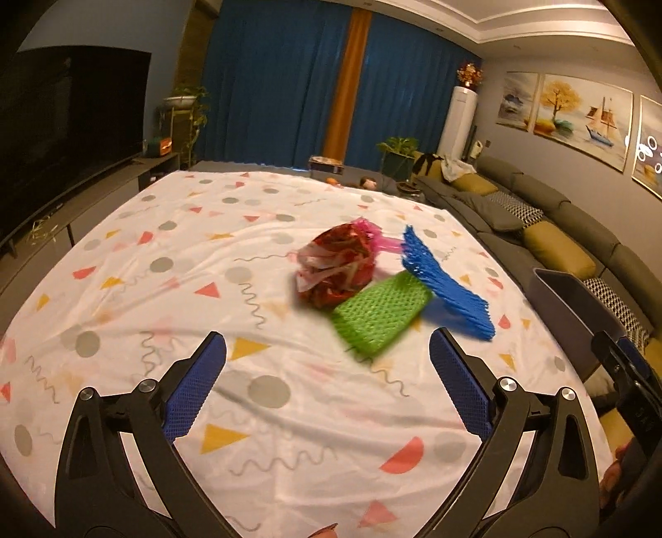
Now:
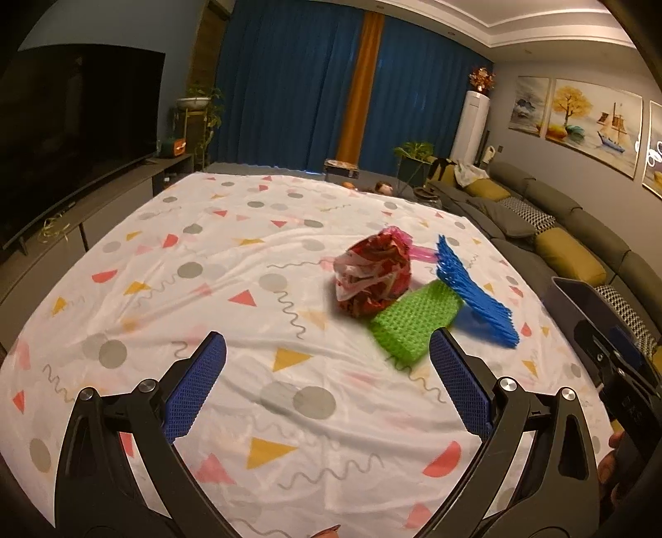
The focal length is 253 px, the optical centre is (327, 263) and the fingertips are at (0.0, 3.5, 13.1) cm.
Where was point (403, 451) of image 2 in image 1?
[359, 445]
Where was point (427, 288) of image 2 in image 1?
[393, 279]
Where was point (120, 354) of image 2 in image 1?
[94, 344]
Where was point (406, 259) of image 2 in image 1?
[368, 249]
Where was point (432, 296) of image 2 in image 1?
[397, 287]
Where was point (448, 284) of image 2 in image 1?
[415, 275]
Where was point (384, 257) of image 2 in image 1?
[344, 248]
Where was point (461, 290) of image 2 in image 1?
[429, 281]
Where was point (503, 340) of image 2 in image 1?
[478, 333]
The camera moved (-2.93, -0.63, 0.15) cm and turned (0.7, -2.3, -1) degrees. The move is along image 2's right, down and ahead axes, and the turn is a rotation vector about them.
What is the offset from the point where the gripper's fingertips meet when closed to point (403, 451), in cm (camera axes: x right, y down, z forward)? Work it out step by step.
Match in image 1: (359, 445)
Lens distortion: too large to triangulate
Estimated depth ~ 14.1 cm
Right of the camera ~ 5.5 cm
Down from the camera ~ 13.8 cm
From the fingertips = (right, down, depth) - fingertips = (5.5, 13.8, 14.1) - (0.0, 3.5, 13.1) = (5.5, 10.3, 1.0) cm
Would closing now pinch that exact spot? no
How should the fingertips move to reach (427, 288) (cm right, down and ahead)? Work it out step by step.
Match in image 1: (393, 279)
Lens distortion: too large to triangulate
Estimated depth ~ 26.9 cm
Right of the camera ~ 11.2 cm
Down from the camera ~ 2.8 cm
From the fingertips = (right, down, depth) - fingertips = (11.2, 2.8, 26.9) - (0.0, 3.5, 13.1) = (11.2, -0.7, 13.8) cm
Would closing now pinch that exact spot? no
